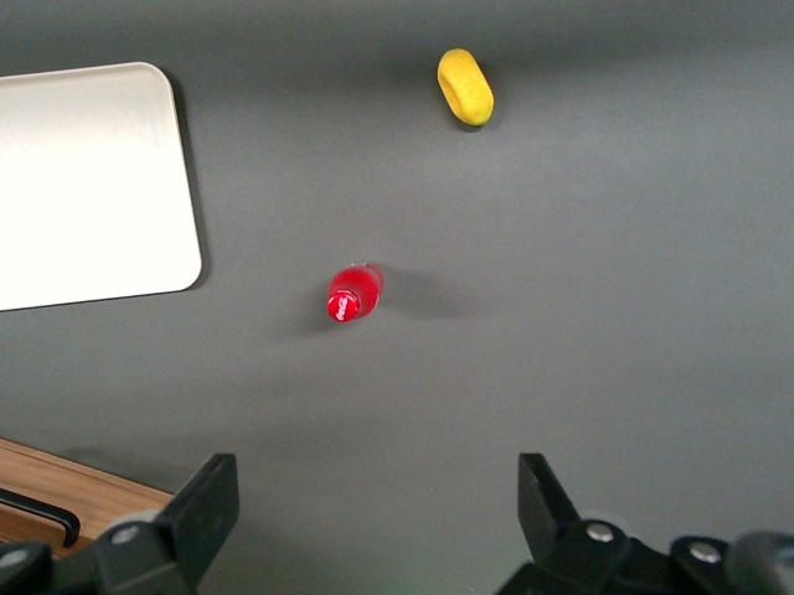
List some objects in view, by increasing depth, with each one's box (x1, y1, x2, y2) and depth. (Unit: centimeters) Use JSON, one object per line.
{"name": "red bottle", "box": [328, 263, 383, 322], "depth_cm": 44.6}
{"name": "white tray", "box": [0, 63, 201, 310], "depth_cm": 58.8}
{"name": "wooden drawer", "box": [0, 439, 171, 557], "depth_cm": 59.9}

